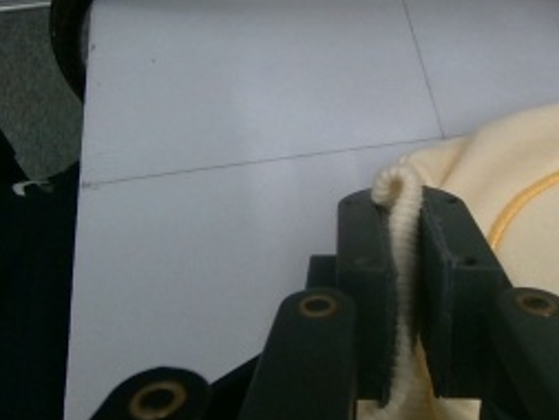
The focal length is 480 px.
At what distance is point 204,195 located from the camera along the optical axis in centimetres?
14.2

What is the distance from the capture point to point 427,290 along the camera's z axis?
84 mm

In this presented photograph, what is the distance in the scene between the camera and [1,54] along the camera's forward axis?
39.75 inches

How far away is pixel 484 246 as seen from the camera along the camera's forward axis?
0.08 meters

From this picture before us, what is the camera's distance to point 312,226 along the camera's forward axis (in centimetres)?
13.5

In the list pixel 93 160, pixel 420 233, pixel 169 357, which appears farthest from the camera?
pixel 93 160

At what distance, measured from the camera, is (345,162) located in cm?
14.2

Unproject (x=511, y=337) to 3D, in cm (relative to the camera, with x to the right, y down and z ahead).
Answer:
(3.0, 1.7, 6.0)

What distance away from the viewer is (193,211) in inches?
5.55

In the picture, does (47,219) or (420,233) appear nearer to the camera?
(420,233)

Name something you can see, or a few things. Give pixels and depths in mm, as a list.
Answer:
- ribbed hem (405,268): 90 mm

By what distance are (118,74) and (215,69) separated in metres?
0.03

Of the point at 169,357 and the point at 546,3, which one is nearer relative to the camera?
the point at 169,357

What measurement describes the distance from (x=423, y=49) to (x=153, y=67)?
8.9 cm

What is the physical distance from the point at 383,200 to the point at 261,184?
0.05m

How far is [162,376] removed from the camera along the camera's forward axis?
0.202ft

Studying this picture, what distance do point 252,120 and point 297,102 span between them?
0.049 feet

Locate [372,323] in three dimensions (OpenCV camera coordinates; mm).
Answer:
(15, 18, 76)
